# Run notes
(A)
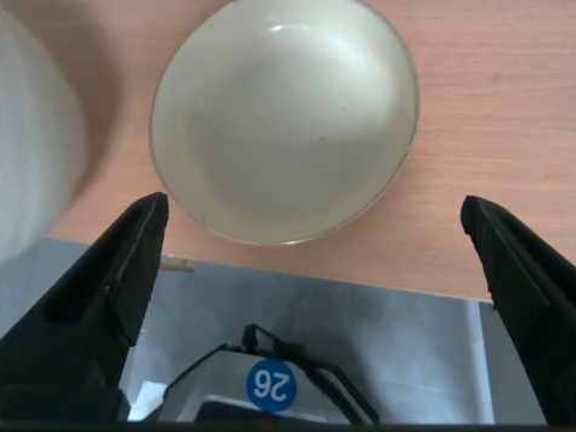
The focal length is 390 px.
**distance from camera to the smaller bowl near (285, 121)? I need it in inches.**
approximately 9.1 inches

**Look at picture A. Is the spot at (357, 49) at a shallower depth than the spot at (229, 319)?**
yes

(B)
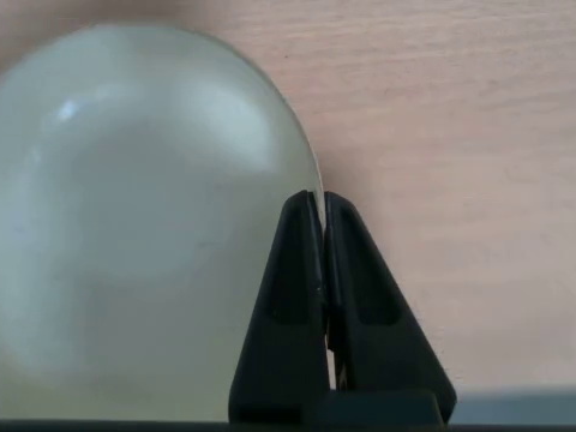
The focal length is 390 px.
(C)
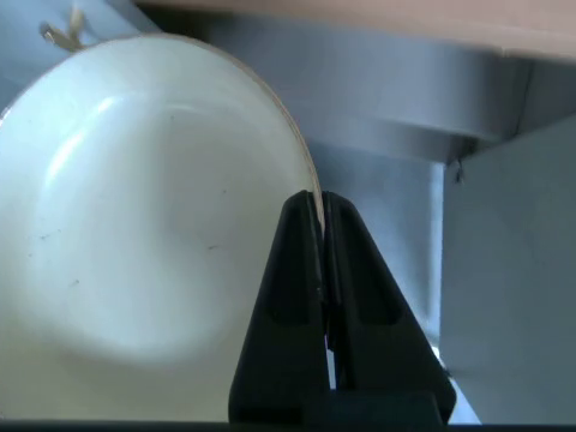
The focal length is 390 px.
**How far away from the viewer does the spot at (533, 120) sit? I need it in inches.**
approximately 18.3 inches

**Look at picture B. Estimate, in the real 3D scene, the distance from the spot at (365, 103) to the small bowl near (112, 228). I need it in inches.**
approximately 4.5 inches

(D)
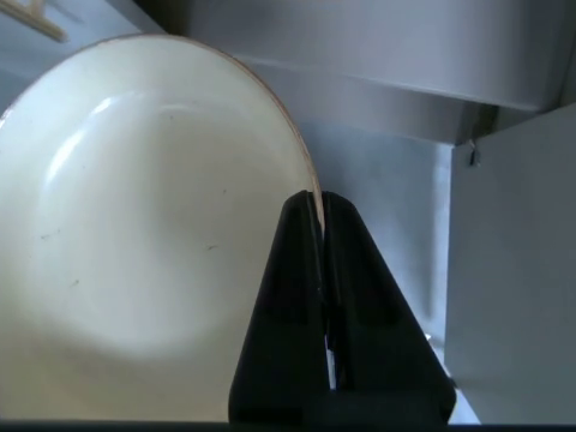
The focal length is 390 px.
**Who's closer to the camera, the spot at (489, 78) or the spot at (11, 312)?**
the spot at (11, 312)

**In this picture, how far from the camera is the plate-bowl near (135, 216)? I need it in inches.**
approximately 6.6 inches

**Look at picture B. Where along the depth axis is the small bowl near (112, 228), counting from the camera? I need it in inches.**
approximately 6.3 inches

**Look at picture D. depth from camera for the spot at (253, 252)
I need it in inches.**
approximately 6.2 inches

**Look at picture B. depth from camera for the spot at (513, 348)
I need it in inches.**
approximately 5.7 inches

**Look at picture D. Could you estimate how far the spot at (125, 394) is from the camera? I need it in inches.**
approximately 6.1 inches

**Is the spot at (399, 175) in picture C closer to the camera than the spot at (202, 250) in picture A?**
no

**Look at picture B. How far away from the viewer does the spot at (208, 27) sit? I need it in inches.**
approximately 6.6 inches

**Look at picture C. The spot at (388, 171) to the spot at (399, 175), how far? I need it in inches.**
approximately 1.1 inches

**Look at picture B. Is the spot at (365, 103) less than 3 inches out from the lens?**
no

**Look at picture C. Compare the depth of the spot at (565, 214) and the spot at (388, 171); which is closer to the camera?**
the spot at (565, 214)

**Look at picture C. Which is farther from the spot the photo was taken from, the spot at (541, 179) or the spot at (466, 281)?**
the spot at (466, 281)

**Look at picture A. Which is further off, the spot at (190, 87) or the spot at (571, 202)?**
the spot at (190, 87)

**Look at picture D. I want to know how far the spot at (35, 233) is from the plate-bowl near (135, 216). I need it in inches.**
approximately 1.7 inches

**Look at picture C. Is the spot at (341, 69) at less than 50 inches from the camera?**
yes

